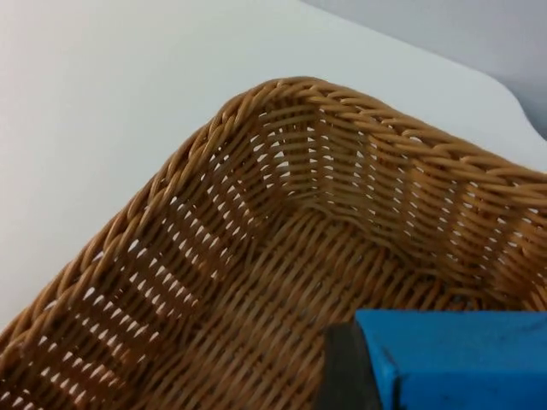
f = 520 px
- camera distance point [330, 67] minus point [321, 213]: 2.6 inches
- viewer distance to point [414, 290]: 9.2 inches
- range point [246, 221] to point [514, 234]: 4.6 inches
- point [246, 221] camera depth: 9.9 inches
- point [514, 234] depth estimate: 8.0 inches
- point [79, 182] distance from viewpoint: 12.4 inches
